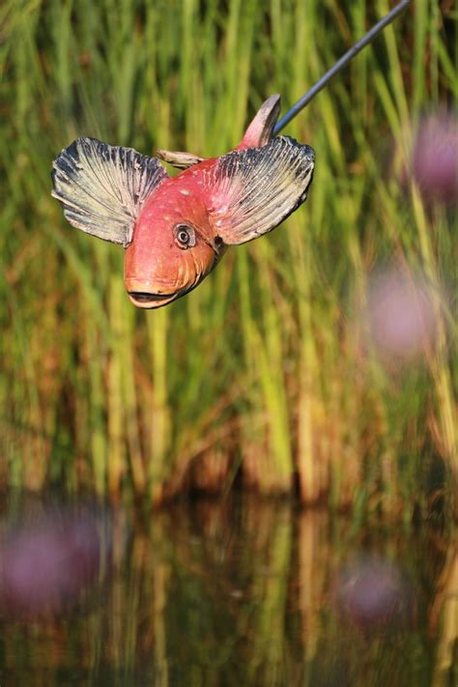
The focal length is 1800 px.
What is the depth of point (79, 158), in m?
1.790
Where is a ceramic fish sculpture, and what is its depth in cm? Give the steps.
Pixel: (182, 203)
Opposite edges: (70, 222), (311, 178)
Apparent size = √((311 − 70)² + (222 − 178)²) = 245 px
Actual size ≈ 24.0 cm
Distance = focal length × actual size ÷ apparent size = 1800 × 24.0 ÷ 245 = 176.3 cm
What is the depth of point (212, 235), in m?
1.760
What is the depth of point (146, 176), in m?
1.783
